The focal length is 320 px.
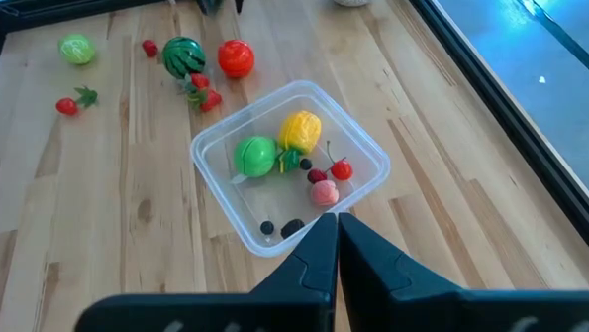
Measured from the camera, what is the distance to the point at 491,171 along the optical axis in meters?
0.388

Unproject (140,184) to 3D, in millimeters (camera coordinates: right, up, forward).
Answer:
(-195, -24, 418)

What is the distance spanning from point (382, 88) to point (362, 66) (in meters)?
0.051

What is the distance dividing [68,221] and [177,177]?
137 millimetres

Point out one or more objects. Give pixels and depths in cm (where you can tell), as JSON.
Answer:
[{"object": "green fruit", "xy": [253, 155], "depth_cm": 38.5}, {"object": "clear tupperware", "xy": [245, 222]}, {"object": "yellow fruit", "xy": [298, 130], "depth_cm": 39.2}]

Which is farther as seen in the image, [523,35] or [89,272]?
[523,35]

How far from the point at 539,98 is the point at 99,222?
5.604 feet

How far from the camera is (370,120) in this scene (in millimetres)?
441

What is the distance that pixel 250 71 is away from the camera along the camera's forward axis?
19.77 inches

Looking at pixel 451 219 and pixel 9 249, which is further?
pixel 9 249

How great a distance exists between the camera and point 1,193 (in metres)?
0.427

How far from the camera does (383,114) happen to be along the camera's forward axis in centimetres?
44.4

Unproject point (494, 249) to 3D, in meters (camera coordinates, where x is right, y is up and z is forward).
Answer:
(0.219, -0.091, 0.343)

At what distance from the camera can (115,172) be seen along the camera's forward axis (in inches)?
16.93

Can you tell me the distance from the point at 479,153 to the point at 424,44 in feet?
0.678

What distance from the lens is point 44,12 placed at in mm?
589

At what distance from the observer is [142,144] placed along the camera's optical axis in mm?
450

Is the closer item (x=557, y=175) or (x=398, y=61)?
(x=557, y=175)
